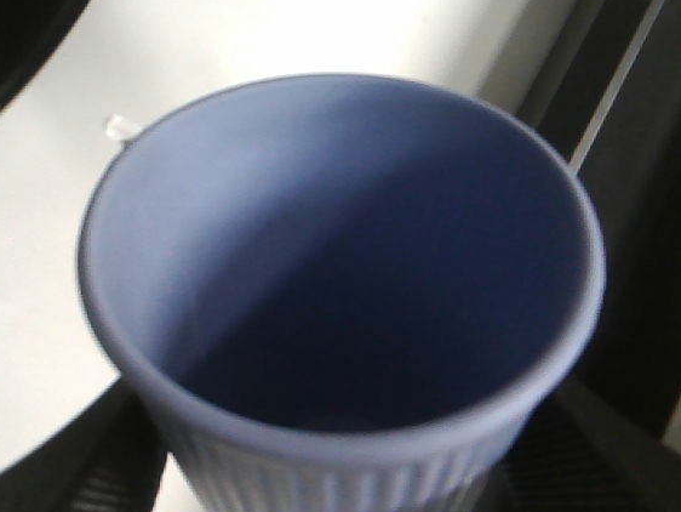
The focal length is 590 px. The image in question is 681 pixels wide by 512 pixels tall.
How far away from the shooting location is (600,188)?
32.2 centimetres

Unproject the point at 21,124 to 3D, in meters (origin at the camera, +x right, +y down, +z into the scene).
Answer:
(-0.177, -0.073, 0.328)

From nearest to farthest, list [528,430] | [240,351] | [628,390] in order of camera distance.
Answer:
1. [528,430]
2. [240,351]
3. [628,390]

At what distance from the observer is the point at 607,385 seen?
0.319 meters

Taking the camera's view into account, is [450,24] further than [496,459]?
Yes

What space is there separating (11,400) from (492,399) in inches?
12.51

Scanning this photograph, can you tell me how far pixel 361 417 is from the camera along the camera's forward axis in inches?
7.05

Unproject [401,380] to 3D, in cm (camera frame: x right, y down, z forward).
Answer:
(1.7, 3.5, 16.7)

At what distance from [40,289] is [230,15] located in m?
0.189

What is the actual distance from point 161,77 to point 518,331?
288 millimetres

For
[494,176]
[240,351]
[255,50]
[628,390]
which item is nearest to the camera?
[494,176]

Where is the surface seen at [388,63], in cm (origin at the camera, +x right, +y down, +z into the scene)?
(2.9, -11.7, 35.7)

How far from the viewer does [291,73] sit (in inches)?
13.75

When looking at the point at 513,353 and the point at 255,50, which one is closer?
the point at 513,353

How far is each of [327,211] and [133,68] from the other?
0.246 meters

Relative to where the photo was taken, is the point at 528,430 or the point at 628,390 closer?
the point at 528,430

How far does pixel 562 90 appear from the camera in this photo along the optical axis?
0.994 ft

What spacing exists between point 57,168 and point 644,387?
33.4 cm

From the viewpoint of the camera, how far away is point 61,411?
32.5 centimetres

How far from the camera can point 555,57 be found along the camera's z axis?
346mm

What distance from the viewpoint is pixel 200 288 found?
0.427 ft

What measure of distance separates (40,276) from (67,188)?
0.163 feet

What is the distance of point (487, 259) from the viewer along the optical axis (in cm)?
12.7
